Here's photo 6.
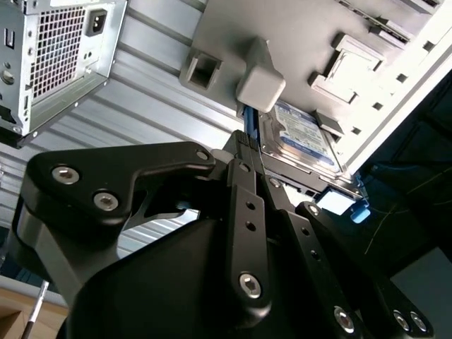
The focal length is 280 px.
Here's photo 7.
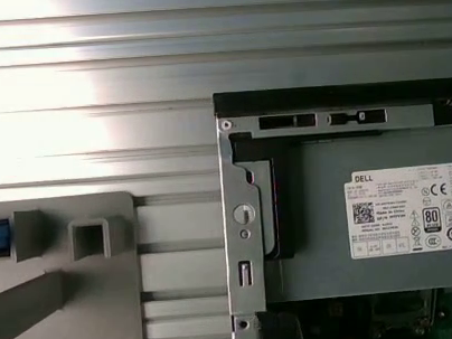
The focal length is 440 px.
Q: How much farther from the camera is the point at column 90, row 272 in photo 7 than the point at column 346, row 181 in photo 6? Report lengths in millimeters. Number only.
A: 124
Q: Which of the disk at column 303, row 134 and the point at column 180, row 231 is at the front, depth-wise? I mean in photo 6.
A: point at column 180, row 231
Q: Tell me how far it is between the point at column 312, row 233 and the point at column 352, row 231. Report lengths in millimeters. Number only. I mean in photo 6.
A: 1648
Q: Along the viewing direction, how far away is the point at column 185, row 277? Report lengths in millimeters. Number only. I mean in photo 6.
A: 67
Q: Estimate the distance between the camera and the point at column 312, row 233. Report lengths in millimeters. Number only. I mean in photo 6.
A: 98
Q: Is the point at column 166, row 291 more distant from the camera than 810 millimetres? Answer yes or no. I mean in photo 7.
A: No
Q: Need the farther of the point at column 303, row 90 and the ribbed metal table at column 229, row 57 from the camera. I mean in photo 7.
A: ribbed metal table at column 229, row 57
